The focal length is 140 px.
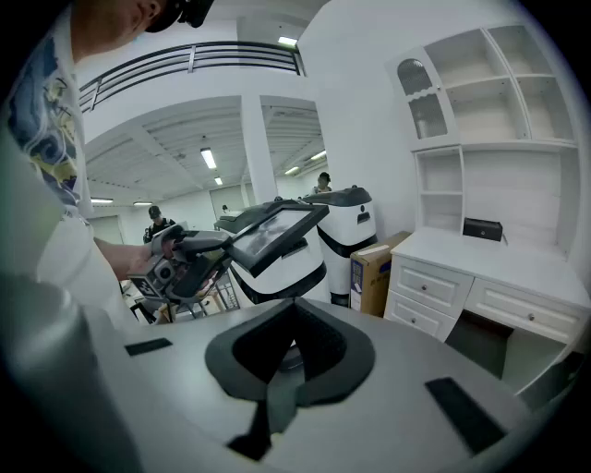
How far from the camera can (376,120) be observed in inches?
36.55

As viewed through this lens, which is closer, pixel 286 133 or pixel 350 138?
pixel 350 138

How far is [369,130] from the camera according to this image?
1.022 metres

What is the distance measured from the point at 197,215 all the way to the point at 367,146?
5101 millimetres

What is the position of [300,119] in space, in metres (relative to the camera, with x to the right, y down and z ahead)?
(0.075, -2.161, 2.217)

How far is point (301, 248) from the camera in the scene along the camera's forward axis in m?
0.684

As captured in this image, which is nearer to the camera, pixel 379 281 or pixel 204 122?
pixel 379 281

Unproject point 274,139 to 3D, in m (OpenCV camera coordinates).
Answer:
(-0.492, -2.130, 2.776)

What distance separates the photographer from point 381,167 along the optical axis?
1.047 meters

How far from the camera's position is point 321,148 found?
11.041 feet

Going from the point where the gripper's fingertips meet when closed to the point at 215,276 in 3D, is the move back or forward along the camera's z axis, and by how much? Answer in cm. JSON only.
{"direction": "forward", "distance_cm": 9.1}

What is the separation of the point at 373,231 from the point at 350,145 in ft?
3.057

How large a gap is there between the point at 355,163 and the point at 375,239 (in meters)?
0.789

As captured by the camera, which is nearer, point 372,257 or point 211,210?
point 372,257

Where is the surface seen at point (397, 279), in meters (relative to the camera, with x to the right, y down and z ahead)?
(0.504, 0.230, 0.591)

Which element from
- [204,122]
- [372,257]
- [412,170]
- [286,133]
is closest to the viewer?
[372,257]

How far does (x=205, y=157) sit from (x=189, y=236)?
3254 mm

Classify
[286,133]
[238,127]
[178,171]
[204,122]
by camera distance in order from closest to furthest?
[204,122] → [238,127] → [286,133] → [178,171]

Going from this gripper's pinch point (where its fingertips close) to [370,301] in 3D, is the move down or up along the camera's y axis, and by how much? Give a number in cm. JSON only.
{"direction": "down", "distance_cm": 36.8}

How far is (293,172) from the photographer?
14.047 feet

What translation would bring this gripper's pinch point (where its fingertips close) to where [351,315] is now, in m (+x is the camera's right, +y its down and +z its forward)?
(0.041, -0.001, -0.029)

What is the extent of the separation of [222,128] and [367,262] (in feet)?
10.745

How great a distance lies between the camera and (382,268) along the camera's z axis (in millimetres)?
725

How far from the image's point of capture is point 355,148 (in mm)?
1222

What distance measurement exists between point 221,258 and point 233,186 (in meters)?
4.956

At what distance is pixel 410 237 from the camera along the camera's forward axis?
66.2 cm

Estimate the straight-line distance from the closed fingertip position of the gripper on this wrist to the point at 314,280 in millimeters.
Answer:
654
